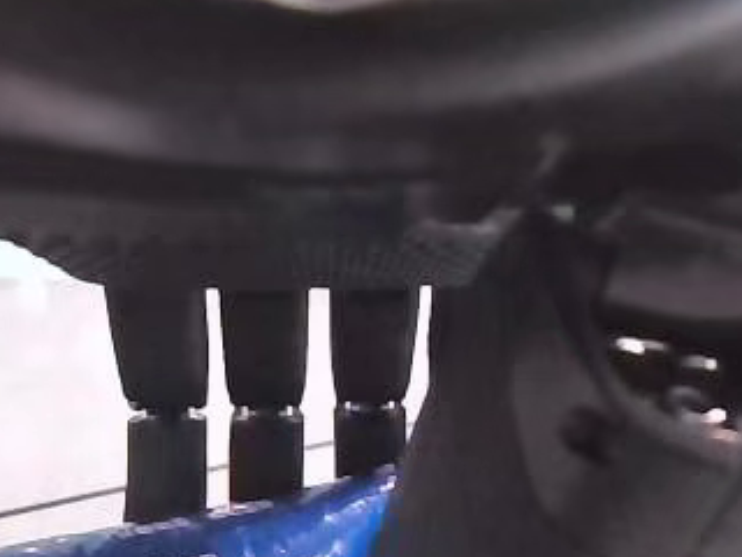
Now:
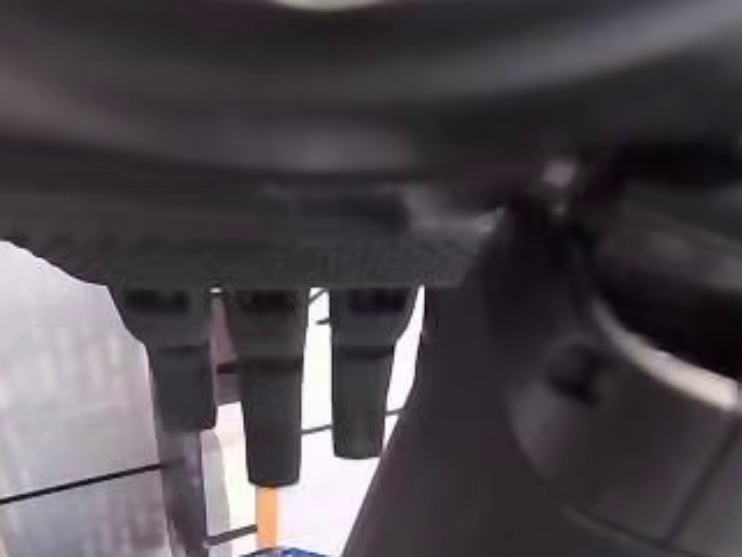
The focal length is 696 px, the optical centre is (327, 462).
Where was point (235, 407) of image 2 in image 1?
moved
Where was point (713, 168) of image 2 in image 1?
on the gripper
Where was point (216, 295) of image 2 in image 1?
on the gripper
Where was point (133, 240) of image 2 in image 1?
on the gripper
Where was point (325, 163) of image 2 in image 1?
on the gripper
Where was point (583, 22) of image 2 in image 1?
on the gripper
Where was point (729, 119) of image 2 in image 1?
on the gripper
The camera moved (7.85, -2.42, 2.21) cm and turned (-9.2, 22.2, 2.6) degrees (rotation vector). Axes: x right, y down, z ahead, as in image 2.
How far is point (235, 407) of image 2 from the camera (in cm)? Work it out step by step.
Same point in image 1: it moved, so can't triangulate
Depth by eye: about 7.2 cm
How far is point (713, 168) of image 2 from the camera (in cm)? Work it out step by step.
Same point in image 1: it moves with the camera, so can't triangulate
Depth by eye: about 5.8 cm
